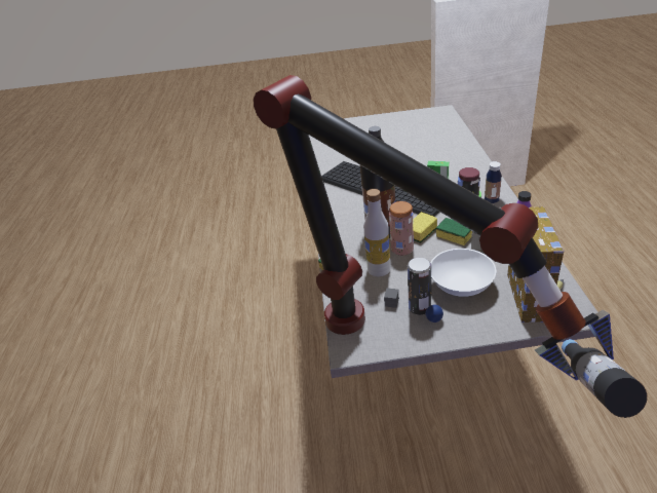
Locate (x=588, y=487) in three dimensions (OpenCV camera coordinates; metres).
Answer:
(0.813, 0.753, 1.559)

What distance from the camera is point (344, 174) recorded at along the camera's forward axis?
1701 millimetres

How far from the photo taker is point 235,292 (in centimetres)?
250.3

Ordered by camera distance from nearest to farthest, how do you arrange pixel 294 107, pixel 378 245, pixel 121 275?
pixel 294 107, pixel 378 245, pixel 121 275

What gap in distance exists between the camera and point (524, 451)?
1.680 m

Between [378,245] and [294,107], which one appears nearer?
[294,107]

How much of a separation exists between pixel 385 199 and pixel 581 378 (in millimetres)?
685

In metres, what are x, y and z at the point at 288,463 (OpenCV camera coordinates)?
(-0.133, 0.737, 1.763)

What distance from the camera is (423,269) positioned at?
1096 millimetres

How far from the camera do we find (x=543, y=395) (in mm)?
1835

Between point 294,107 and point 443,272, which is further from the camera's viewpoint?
point 443,272

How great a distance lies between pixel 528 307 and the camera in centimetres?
108.9

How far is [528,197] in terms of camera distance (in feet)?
3.964

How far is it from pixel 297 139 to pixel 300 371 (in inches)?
52.63

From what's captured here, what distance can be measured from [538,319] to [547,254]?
0.186 meters

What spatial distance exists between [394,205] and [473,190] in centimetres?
23.8

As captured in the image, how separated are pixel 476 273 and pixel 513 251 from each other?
47.8 cm

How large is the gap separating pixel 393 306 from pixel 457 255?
0.718 feet

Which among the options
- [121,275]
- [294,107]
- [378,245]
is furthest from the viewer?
[121,275]

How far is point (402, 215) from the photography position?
4.173 ft

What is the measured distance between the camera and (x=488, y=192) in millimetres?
1484

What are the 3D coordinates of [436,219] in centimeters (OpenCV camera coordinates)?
(30.0, -7.6, 140.8)
